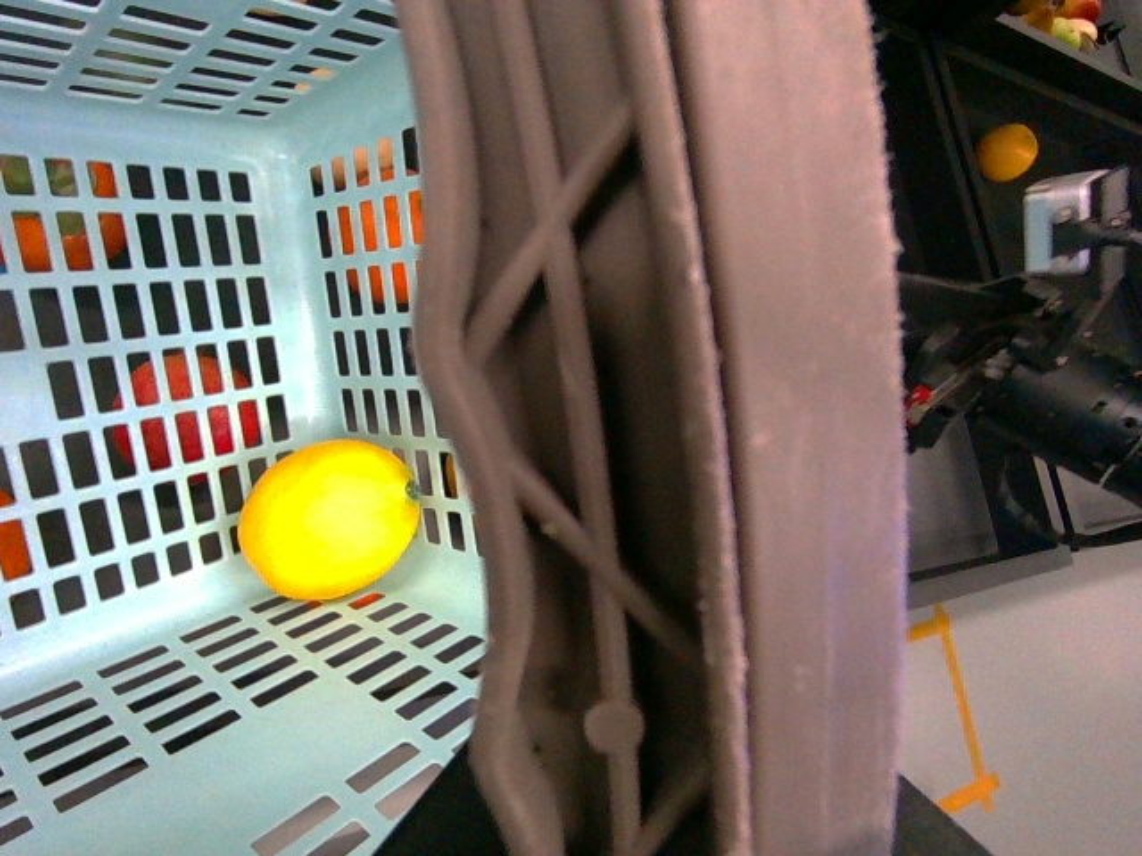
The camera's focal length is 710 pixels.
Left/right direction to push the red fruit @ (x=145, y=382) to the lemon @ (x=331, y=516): right.
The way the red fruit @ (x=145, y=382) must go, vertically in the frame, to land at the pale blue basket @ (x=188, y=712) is down.
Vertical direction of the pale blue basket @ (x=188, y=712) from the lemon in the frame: down
